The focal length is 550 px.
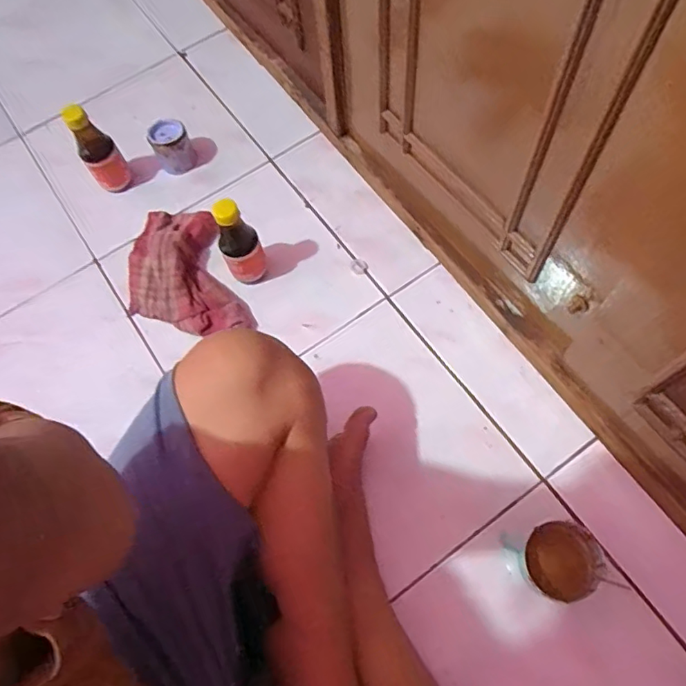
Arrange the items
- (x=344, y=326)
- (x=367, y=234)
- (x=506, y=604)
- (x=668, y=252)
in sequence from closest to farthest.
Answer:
(x=668, y=252)
(x=506, y=604)
(x=344, y=326)
(x=367, y=234)

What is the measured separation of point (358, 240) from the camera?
0.83 meters

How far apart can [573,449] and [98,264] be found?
0.73 meters

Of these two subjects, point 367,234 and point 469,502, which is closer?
point 469,502

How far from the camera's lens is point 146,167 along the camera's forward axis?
36.37 inches

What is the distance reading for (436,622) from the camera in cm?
60.0

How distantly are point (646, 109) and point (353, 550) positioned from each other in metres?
0.46

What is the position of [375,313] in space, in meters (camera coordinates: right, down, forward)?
(0.045, -0.040, 0.753)

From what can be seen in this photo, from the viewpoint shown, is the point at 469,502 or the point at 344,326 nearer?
the point at 469,502

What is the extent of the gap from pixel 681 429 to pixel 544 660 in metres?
0.28

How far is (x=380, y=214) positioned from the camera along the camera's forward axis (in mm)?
831

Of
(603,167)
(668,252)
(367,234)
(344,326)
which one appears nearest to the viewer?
(603,167)

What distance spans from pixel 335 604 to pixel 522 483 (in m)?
0.27

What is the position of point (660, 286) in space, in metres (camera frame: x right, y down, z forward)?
(0.308, -0.055, 0.533)

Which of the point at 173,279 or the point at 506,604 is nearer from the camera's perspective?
the point at 506,604

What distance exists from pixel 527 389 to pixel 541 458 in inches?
3.44

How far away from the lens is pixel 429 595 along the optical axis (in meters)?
0.61

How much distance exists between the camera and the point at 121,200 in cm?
94.0

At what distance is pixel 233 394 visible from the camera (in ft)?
1.59

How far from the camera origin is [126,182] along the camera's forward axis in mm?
914

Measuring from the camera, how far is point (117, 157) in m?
0.89

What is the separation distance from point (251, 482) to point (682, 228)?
17.40 inches

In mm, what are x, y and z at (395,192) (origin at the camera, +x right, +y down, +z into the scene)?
(77, -223, 811)
